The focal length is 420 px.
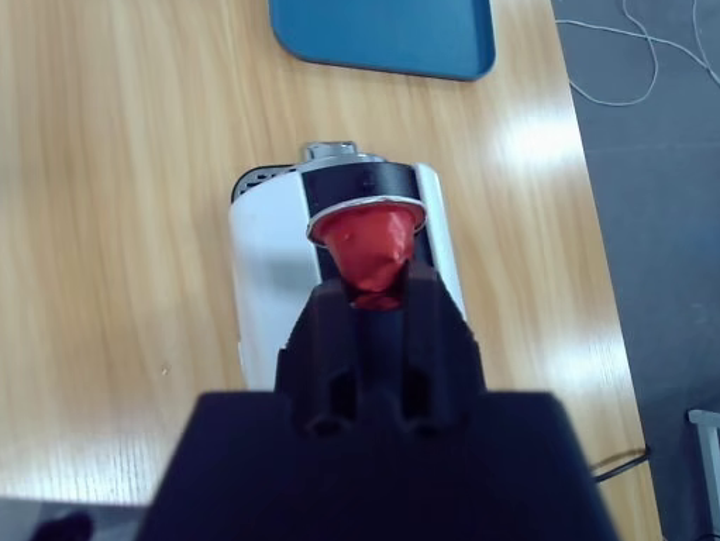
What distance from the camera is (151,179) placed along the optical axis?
0.352m

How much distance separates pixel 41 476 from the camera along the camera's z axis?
0.300 metres

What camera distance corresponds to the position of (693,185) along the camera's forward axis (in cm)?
164.7

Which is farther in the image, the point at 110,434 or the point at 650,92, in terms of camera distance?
the point at 650,92

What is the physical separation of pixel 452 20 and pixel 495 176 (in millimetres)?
175

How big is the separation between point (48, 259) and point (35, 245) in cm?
1.3

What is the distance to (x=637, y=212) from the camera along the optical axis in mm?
1534

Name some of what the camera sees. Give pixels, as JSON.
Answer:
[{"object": "red capsule", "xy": [367, 251]}]

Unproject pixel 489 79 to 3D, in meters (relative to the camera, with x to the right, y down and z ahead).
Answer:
(0.143, -0.210, 0.468)

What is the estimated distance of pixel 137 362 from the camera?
1.080ft

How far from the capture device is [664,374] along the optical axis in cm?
147.0

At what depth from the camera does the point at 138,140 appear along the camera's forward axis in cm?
35.4

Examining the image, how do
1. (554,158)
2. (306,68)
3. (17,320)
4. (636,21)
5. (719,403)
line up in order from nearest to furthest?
(17,320) → (306,68) → (554,158) → (719,403) → (636,21)

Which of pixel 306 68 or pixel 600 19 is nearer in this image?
pixel 306 68

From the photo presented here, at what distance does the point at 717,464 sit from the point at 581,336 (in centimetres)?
153.9

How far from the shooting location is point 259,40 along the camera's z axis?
39.7 cm

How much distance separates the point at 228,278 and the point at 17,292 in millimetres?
148

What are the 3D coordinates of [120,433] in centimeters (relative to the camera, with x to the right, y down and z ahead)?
(-18.2, 12.4, 31.8)
